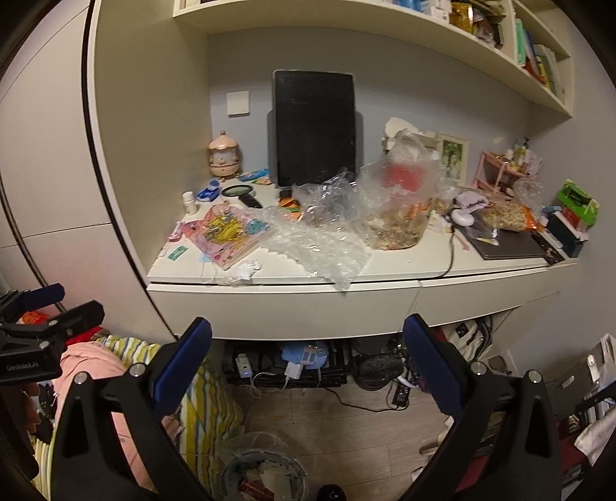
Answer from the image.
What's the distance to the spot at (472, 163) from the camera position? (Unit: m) 0.864 m
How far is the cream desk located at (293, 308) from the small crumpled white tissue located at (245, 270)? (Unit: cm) 12.1 cm
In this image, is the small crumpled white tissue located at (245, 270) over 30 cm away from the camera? yes
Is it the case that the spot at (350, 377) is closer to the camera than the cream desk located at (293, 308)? no
